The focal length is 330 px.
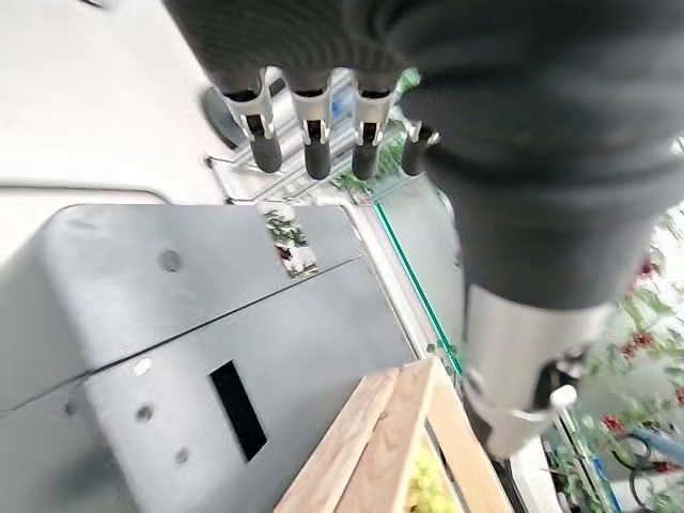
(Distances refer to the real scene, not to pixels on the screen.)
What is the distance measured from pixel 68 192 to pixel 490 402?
35.93 inches

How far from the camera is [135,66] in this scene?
1033mm

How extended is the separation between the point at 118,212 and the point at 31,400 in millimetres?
143

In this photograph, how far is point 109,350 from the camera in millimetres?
220

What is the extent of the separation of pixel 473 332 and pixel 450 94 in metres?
0.052

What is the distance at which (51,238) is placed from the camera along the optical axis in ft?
0.711

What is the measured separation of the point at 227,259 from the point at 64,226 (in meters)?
0.145

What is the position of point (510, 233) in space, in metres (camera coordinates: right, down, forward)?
(0.029, -0.008, 0.060)

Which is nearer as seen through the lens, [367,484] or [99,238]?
[99,238]

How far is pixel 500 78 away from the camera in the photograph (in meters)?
0.050

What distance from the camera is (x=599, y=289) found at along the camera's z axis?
0.061 metres

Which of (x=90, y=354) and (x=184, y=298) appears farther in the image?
(x=184, y=298)

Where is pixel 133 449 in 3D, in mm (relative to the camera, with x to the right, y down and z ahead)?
(-138, 111, 213)

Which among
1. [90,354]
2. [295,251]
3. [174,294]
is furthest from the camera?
[295,251]

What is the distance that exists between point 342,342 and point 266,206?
9.43 inches

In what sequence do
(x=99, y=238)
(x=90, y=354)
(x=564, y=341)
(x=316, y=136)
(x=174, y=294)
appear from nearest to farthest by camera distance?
(x=564, y=341), (x=316, y=136), (x=90, y=354), (x=99, y=238), (x=174, y=294)

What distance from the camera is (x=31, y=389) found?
0.225 m

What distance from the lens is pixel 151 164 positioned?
36.77 inches

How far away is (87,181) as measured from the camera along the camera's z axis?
2.514 feet

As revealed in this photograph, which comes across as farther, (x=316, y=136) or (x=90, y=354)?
(x=90, y=354)

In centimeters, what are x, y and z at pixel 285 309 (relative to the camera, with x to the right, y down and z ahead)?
(-8.0, 4.3, 42.3)

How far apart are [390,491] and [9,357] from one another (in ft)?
0.994

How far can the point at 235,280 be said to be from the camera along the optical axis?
354mm
